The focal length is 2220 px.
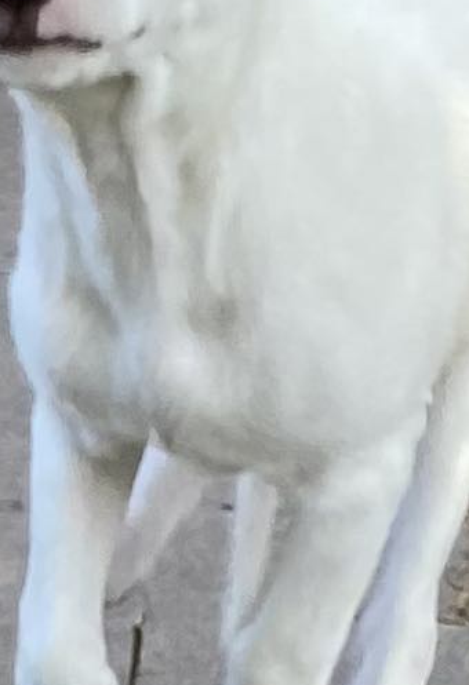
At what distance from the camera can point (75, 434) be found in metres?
2.44

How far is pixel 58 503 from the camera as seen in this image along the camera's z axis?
2.47 meters

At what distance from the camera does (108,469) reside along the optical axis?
2.48 metres

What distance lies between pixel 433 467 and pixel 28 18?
3.42 ft

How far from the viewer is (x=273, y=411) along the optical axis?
7.46ft

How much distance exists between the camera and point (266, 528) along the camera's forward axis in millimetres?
2922

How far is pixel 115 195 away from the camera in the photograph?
2223mm

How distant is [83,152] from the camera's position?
2.20 metres

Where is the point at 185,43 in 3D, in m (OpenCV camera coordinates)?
(-0.05, -0.28, 2.09)

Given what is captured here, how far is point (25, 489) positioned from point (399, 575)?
0.85 m

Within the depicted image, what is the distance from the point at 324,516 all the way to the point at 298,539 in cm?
5

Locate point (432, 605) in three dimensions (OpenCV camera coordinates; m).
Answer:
(0.24, 0.32, 2.74)

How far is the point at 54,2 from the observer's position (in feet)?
6.22

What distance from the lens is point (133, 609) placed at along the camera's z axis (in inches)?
121

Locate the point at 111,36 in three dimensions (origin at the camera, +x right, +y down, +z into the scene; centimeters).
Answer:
(-11, -27, 194)
